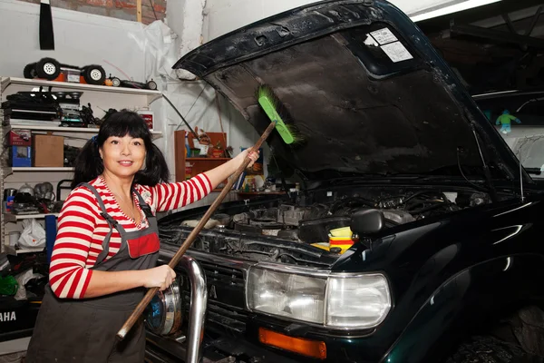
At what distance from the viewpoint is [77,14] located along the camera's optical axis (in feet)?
17.8

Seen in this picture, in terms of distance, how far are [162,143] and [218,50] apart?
356cm

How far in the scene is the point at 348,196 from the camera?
293cm

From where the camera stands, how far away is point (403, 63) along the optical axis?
6.37 feet

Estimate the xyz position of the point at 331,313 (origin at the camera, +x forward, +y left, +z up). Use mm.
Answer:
(1494, -204, -453)

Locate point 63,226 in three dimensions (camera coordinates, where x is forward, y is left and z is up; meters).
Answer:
(1.53, 0.73, -0.16)

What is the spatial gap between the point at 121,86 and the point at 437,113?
421 cm

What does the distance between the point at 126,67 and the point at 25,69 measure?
4.23ft

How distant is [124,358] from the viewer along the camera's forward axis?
1811 mm

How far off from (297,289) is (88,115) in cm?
421

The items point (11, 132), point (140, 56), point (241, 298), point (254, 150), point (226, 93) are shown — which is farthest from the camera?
point (140, 56)

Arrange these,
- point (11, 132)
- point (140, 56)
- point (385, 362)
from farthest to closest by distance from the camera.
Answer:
point (140, 56) > point (11, 132) > point (385, 362)

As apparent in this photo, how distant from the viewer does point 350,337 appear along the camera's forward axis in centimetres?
146

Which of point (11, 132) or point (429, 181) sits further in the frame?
point (11, 132)

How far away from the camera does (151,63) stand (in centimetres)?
587

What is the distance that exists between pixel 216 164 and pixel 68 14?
2.61m

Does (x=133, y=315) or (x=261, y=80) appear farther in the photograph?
(x=261, y=80)

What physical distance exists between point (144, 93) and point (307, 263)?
4.40m

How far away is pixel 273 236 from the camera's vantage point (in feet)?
7.55

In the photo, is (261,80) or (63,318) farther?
(261,80)

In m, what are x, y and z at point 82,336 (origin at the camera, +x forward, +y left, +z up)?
(1.62, 0.71, -0.58)

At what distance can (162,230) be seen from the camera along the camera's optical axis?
8.13 ft

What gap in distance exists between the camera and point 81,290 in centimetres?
147
